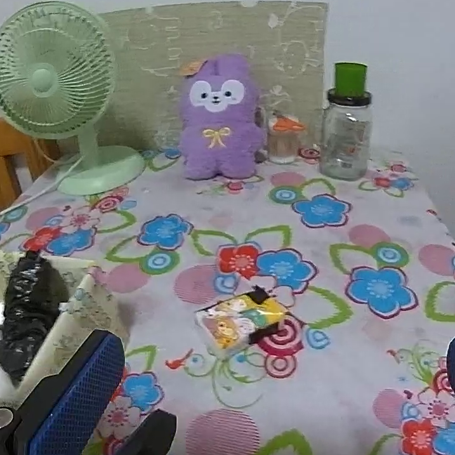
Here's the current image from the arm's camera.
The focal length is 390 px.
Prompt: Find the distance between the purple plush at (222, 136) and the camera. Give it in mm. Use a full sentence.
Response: In camera coordinates, the purple plush at (222, 136) has a depth of 602 mm.

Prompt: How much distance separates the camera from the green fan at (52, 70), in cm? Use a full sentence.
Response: In camera coordinates, the green fan at (52, 70) has a depth of 43.8 cm.

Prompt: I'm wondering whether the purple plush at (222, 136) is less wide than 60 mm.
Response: no

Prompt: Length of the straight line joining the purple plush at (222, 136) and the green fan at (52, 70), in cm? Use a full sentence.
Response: The vector from the purple plush at (222, 136) to the green fan at (52, 70) has a length of 28.3 cm.

